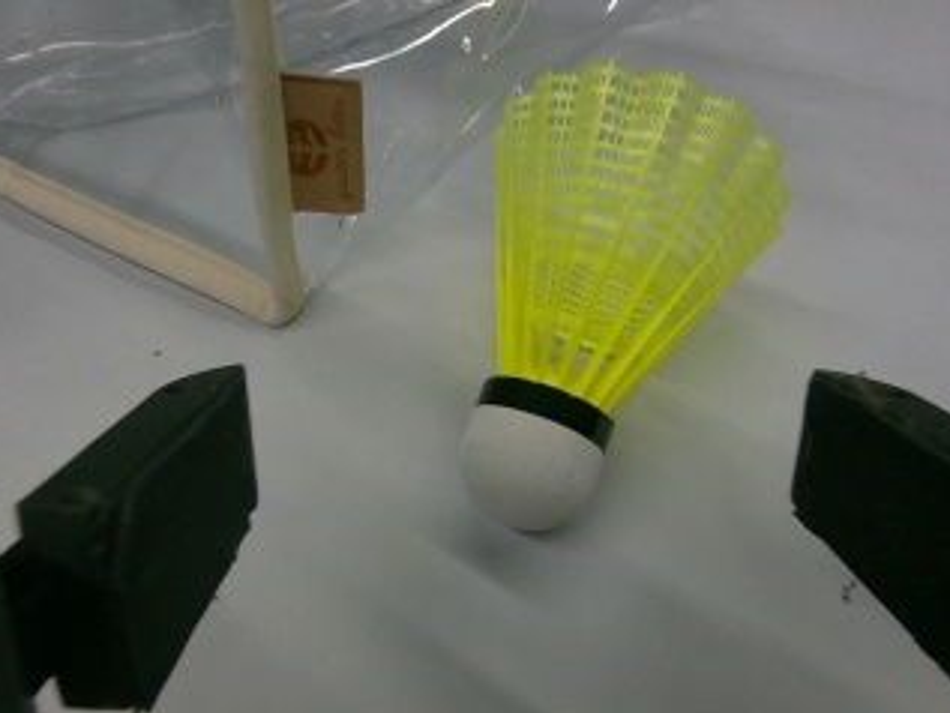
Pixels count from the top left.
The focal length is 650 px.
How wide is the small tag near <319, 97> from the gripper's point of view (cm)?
1.6
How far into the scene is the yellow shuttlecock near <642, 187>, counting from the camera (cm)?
11.6
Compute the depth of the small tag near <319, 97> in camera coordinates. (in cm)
13.9
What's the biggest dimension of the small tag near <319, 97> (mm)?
30
